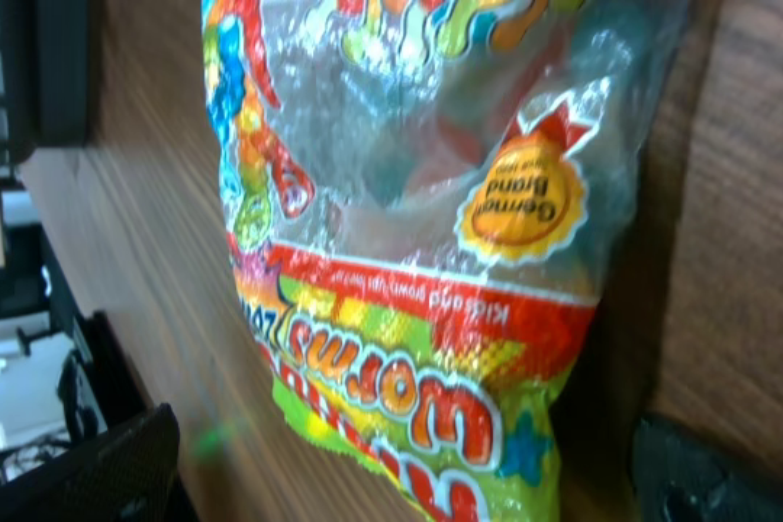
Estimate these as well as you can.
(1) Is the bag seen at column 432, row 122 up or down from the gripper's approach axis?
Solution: up
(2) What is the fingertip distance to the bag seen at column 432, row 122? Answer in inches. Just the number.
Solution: 2.4
